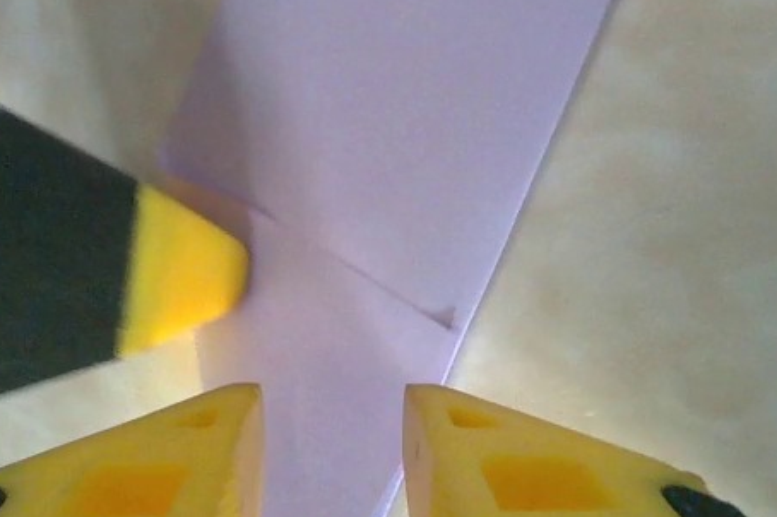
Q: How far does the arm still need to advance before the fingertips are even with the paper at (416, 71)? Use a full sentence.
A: The forward offset of the paper at (416, 71) from the gripper's fingertips along the gripper's axis is 7.3 cm.
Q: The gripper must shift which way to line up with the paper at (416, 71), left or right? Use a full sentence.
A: To center on the paper at (416, 71), the arm must translate right.
